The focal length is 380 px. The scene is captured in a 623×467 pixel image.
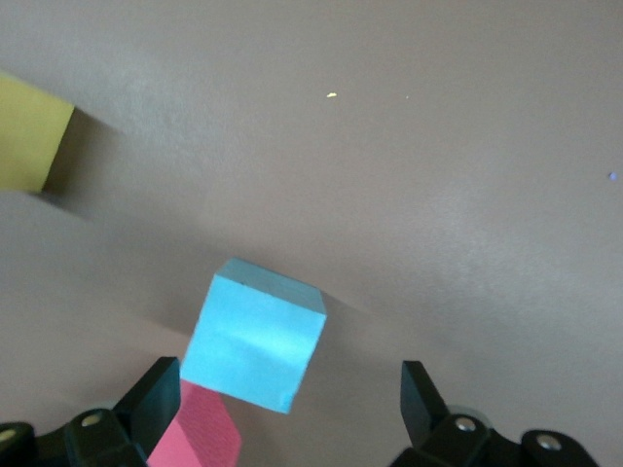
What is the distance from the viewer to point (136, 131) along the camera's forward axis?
0.24 m

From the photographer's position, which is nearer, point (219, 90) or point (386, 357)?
point (219, 90)

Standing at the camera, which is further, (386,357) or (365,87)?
(386,357)

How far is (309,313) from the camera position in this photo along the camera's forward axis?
197 mm

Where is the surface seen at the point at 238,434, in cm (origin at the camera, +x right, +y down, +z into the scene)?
(-5.3, 13.7, 26.1)

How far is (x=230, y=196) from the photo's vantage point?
244 millimetres

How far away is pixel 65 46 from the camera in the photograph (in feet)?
0.75

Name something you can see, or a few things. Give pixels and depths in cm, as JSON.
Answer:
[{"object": "light blue block", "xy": [256, 335], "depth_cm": 19.6}]

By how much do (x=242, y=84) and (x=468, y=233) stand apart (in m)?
0.18

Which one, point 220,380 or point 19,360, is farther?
point 19,360

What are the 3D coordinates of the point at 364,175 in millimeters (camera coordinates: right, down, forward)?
(33, -41, 246)

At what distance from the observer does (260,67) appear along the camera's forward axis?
0.24 m

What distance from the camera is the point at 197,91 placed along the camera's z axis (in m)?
0.24

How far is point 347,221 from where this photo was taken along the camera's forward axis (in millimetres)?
249

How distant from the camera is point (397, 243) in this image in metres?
0.25

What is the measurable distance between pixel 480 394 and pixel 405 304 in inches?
3.46

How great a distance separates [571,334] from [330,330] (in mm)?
172

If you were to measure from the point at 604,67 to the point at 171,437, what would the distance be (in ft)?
1.14
